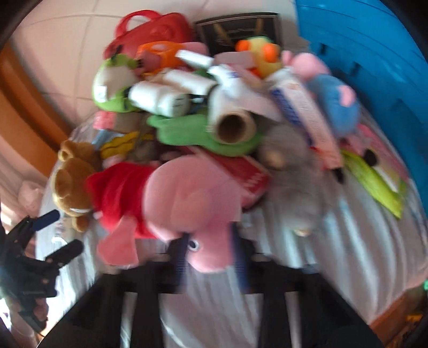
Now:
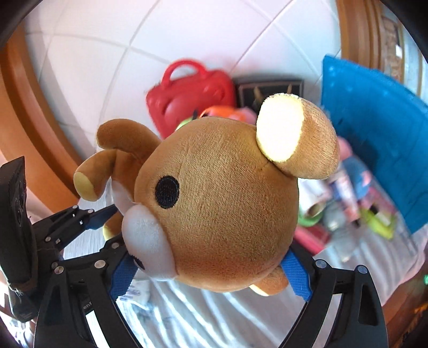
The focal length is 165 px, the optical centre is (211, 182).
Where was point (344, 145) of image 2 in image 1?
[314, 59]
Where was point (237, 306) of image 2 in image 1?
hidden
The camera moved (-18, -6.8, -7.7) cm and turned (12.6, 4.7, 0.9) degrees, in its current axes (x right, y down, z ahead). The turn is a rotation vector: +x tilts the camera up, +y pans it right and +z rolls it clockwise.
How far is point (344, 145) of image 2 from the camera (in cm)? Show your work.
In image 1: (314, 59)
Lens distortion: too large to triangulate
Depth: about 30.1 cm
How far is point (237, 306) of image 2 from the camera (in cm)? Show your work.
In image 1: hidden, so can't triangulate
Depth: about 23.5 cm
